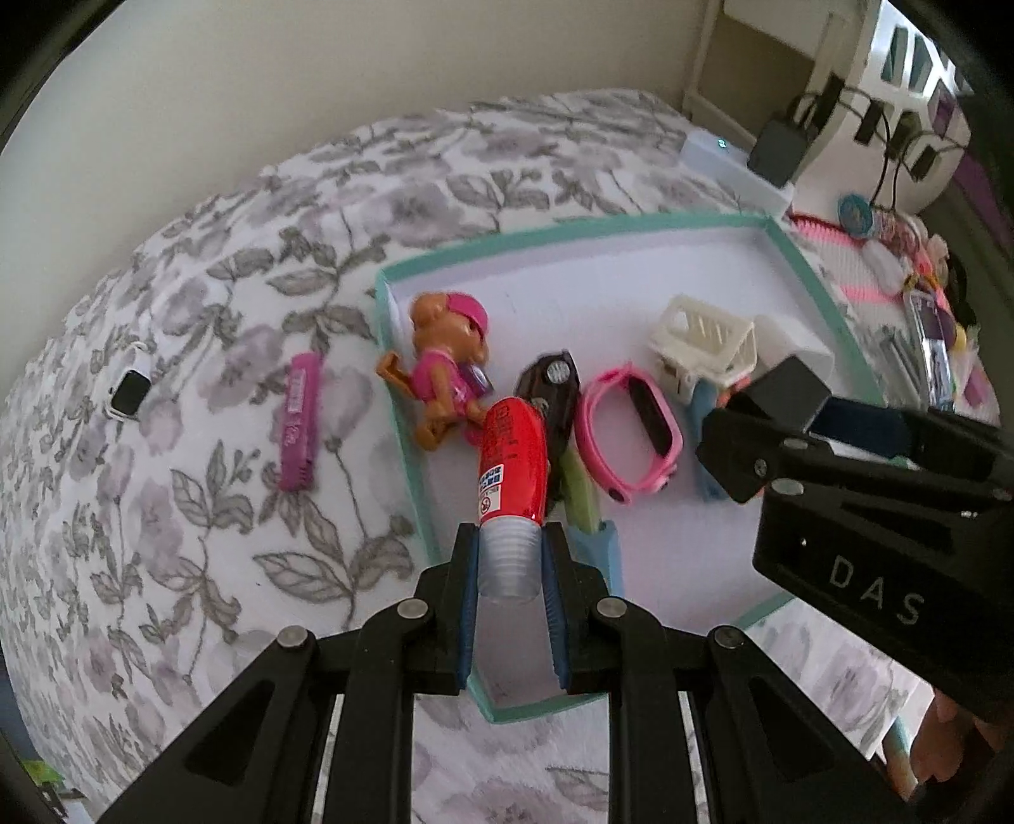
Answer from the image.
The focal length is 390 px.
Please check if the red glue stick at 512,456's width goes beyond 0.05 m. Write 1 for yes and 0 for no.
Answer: 0
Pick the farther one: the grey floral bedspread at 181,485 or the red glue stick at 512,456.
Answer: The grey floral bedspread
